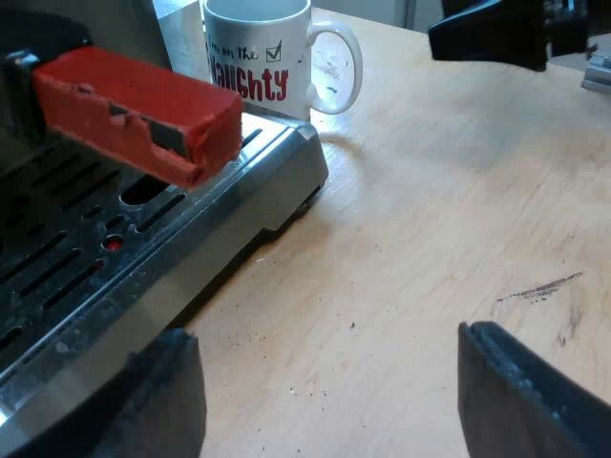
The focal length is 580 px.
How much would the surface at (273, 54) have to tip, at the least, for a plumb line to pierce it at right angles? 90 deg.
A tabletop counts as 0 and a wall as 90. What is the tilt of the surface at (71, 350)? 29 deg.
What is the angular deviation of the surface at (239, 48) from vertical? 3 deg.
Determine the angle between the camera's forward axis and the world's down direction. 49 deg.
